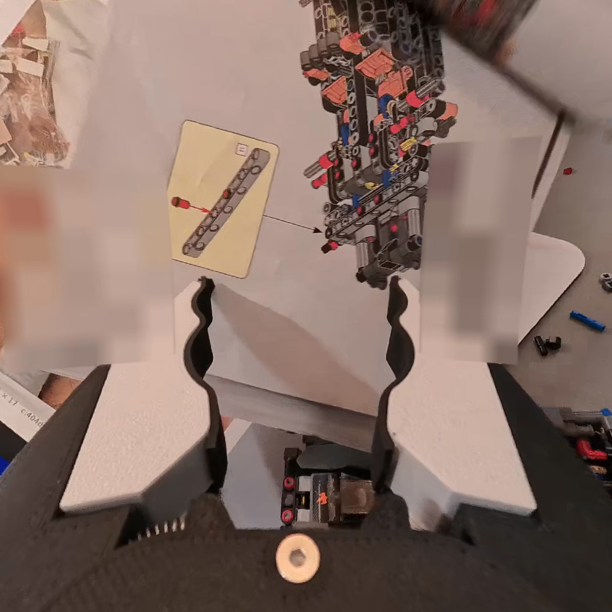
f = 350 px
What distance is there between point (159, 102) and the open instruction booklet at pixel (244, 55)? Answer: around 1.6 inches
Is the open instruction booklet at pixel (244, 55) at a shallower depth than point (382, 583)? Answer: no
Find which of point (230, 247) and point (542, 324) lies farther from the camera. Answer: point (542, 324)
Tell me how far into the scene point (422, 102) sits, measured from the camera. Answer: around 5.9 inches
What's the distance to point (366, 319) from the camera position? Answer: around 5.9 inches
